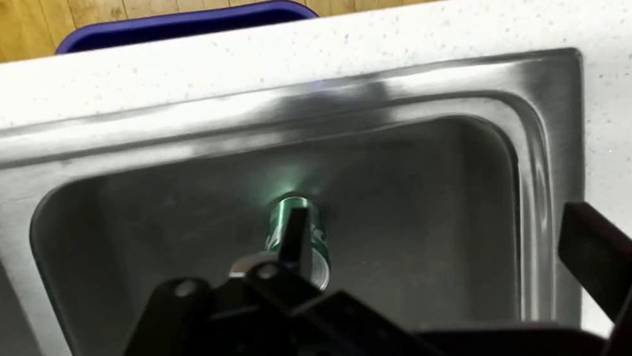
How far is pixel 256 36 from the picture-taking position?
0.299 meters

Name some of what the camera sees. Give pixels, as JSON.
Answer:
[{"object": "can", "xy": [278, 226]}]

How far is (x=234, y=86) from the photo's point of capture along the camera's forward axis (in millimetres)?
309

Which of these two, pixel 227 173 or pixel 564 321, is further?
pixel 227 173

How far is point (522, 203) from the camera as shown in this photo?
35.0cm

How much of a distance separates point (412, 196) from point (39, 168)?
0.323 m

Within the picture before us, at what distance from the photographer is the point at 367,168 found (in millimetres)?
464

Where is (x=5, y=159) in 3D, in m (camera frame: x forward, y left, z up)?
(0.316, 0.201, 0.012)

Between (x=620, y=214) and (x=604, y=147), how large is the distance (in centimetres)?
6.2

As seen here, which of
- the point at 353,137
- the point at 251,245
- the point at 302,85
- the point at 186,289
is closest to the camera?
the point at 186,289

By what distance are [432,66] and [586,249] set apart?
0.196 m

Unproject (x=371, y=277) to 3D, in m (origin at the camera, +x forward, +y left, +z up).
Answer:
(0.508, -0.061, -0.108)

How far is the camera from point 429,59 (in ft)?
1.011

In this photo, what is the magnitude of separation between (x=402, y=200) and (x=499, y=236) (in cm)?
11.3

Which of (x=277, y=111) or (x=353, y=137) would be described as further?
(x=353, y=137)

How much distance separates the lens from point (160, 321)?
9.9cm

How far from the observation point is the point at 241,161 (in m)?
0.455

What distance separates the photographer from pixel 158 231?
1.559ft
